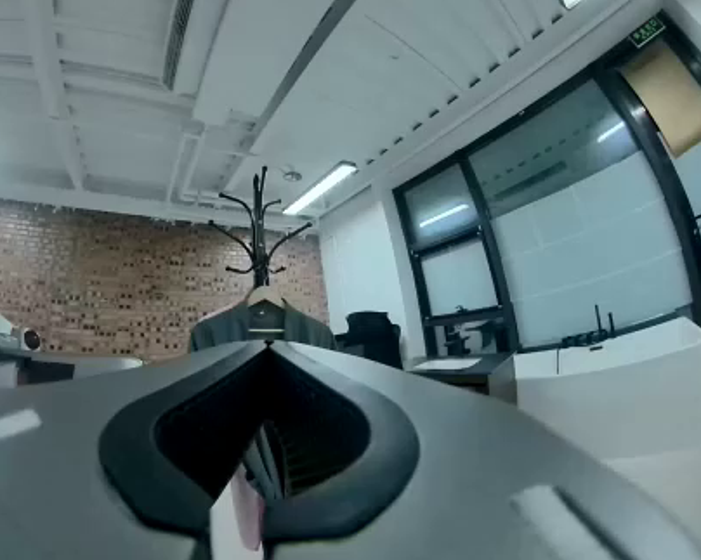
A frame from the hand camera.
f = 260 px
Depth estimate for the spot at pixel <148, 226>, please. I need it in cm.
~244 cm.
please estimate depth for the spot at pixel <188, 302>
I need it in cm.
~270 cm.
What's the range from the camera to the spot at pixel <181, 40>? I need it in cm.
~82 cm.
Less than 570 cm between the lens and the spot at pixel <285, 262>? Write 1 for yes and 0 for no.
1
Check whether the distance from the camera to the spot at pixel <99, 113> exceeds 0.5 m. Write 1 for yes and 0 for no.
1
